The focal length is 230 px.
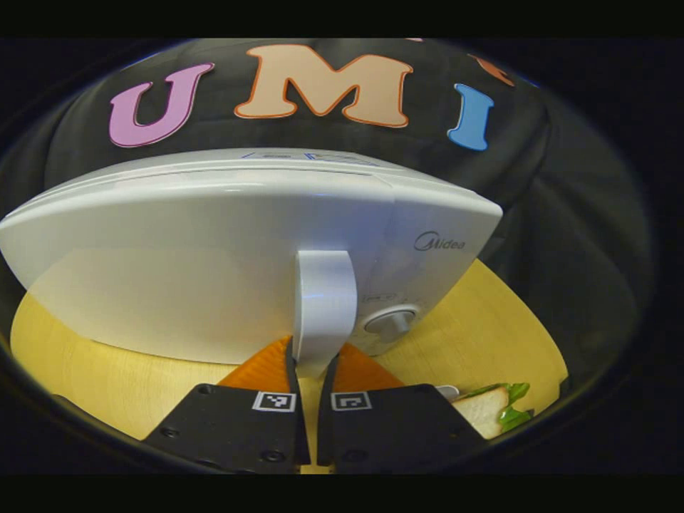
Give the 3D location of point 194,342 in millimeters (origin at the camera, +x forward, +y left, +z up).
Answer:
(145, 119, -81)

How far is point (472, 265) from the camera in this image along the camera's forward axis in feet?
1.726

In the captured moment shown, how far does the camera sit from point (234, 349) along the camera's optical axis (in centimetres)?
15.8

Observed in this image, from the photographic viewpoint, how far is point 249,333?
0.139m

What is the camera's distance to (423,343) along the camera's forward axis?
11.57 inches

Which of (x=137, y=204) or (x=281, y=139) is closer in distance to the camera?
(x=137, y=204)

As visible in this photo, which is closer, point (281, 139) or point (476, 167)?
point (281, 139)

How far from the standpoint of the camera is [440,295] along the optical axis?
5.71 inches

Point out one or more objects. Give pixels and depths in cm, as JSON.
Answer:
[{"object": "white microwave oven", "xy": [212, 256], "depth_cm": 8.8}]

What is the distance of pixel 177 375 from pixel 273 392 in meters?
0.200

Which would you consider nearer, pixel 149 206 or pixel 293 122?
pixel 149 206

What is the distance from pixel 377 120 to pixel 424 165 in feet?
0.597

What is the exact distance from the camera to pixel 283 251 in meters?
0.094

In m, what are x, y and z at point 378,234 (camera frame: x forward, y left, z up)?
(0.097, -0.016, 0.011)

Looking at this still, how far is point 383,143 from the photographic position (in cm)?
46.1

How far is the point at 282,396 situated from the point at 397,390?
1.84 inches

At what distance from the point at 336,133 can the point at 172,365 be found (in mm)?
539

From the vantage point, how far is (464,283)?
0.444 m
